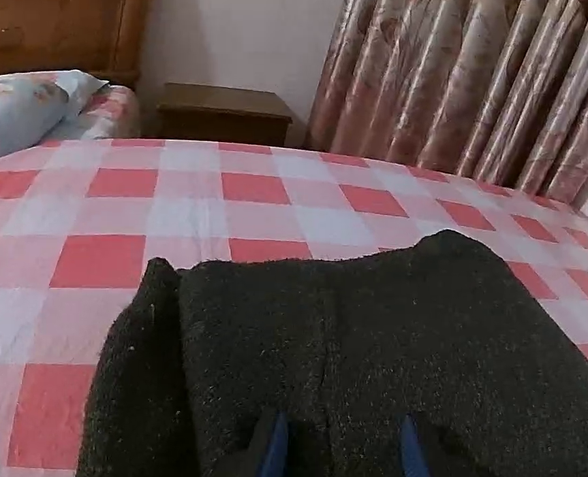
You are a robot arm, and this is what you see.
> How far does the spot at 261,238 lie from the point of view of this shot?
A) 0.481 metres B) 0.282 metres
B
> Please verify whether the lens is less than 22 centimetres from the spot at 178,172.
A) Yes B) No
B
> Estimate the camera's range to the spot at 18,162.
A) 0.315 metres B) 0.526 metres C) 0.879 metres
A
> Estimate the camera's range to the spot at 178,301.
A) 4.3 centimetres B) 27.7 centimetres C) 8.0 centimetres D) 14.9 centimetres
D
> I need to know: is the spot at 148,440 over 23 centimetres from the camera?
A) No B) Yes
A
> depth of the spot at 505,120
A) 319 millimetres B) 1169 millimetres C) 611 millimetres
C
